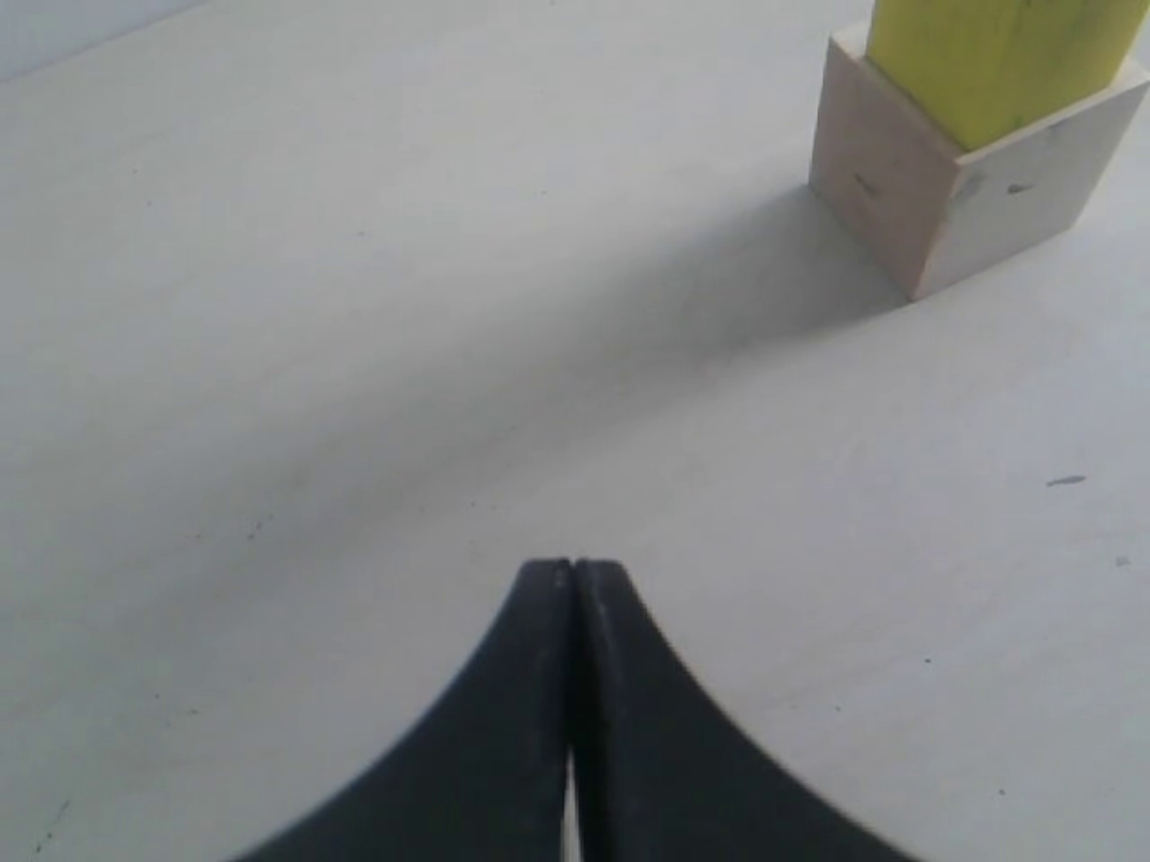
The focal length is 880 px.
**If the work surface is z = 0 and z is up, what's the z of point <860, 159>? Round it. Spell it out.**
four centimetres

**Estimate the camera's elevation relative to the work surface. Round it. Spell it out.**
thirty-one centimetres

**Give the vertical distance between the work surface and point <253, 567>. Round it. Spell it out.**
zero centimetres

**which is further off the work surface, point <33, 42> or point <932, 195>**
point <932, 195>

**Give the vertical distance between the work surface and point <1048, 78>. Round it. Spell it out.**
ten centimetres

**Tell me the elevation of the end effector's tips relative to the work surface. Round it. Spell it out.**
twenty centimetres

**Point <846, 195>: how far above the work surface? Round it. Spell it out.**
two centimetres

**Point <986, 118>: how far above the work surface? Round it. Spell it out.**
nine centimetres

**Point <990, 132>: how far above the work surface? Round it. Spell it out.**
eight centimetres

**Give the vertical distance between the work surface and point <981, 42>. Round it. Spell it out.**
twelve centimetres

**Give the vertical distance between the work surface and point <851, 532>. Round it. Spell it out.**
zero centimetres

